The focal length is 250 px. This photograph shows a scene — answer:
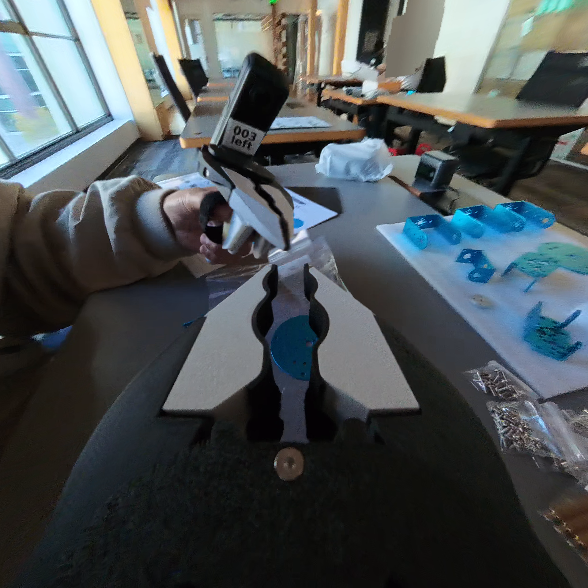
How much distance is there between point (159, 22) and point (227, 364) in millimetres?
7314

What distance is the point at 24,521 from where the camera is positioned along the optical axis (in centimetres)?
16.1

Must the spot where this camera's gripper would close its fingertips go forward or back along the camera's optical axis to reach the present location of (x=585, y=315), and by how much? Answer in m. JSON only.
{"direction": "forward", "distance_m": 0.112}

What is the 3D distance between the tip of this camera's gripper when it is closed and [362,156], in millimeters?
542

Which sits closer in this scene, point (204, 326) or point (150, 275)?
point (204, 326)

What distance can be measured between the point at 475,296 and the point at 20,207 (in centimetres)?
54.1

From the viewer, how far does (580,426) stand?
0.631 feet

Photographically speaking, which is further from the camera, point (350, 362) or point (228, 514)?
point (350, 362)

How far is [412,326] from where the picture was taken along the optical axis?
0.276 m

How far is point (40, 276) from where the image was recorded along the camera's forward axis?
0.921 feet

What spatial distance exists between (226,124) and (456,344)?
32.4 centimetres

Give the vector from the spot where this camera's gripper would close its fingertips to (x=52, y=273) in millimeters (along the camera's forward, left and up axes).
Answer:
(131, 277, 9)

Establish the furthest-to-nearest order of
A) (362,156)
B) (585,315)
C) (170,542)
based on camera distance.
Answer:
(362,156)
(585,315)
(170,542)

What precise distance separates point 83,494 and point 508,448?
25.9 cm

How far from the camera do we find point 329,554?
0.128 ft

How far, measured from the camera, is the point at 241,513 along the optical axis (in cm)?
4.3

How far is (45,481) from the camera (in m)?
0.176

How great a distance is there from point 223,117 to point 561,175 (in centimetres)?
421.5

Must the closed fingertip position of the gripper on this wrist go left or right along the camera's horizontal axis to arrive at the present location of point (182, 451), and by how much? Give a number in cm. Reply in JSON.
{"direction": "left", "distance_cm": 2.4}

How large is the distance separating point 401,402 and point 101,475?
0.070m

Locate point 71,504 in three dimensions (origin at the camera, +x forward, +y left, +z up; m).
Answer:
(0.047, 0.043, -0.040)

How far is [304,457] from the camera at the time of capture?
51mm

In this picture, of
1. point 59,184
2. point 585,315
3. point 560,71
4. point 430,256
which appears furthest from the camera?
point 59,184

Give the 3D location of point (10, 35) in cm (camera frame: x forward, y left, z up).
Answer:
(223.5, 256.8, 234.6)

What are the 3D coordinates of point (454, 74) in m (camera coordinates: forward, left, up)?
(4.220, -2.753, 3.753)

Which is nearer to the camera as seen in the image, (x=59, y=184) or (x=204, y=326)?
(x=204, y=326)

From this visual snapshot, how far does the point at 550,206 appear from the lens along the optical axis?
7.326ft
